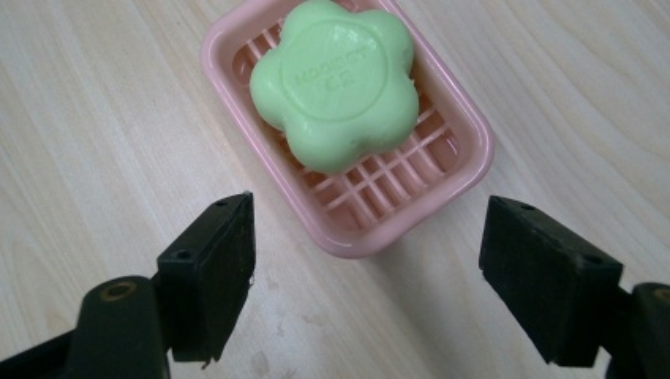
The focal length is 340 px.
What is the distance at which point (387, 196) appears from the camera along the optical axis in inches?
6.11

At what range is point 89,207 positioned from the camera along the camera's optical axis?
0.18 meters

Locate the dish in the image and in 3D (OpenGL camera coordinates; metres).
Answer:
(465, 135), at (0.054, 0.022, -0.142)

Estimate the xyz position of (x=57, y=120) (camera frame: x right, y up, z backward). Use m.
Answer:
(-0.152, 0.038, -0.188)

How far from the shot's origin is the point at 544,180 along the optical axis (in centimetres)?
16.3

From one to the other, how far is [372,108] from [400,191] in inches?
1.81

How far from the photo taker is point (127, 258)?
176mm

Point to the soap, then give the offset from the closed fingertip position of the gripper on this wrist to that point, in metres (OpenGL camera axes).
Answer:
[335, 78], offset (-0.008, 0.046, -0.010)

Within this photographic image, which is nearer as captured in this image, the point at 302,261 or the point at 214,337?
the point at 214,337

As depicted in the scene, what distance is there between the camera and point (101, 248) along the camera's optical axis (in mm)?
178

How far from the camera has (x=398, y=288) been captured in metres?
0.16

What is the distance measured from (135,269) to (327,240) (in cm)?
10.9

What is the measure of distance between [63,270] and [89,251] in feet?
0.06

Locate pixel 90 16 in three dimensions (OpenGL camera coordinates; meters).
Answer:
(-0.138, 0.098, -0.193)

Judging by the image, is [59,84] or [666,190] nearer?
[666,190]

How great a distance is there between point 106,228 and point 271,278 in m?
0.09

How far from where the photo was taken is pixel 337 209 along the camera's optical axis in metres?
0.15

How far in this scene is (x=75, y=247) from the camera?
0.18 metres
